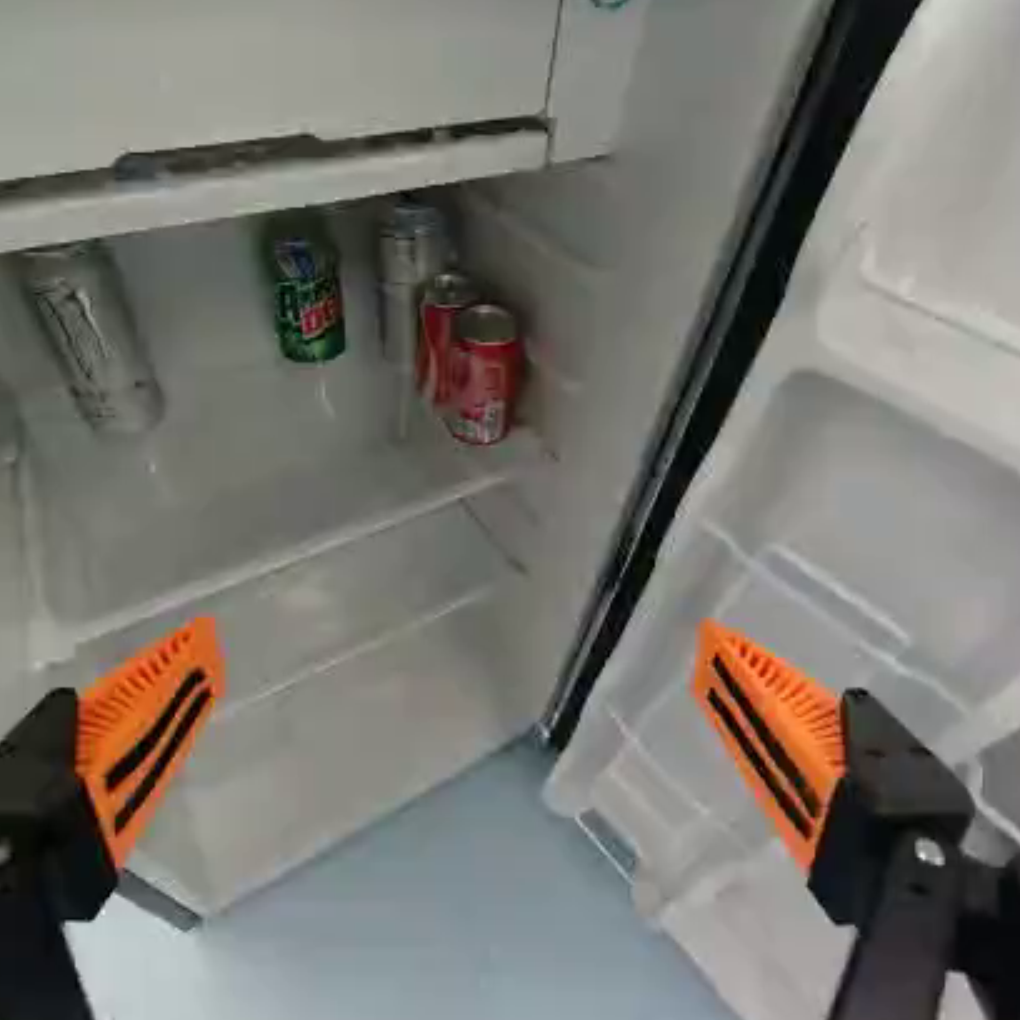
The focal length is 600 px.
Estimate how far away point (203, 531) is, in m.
0.64
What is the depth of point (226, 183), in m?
0.25
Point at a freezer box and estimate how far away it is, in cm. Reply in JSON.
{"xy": [138, 28], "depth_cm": 19.9}
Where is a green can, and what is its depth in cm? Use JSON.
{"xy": [306, 298], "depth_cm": 52.6}
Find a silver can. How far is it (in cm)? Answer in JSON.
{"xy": [91, 338], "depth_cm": 43.0}
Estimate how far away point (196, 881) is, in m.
0.55
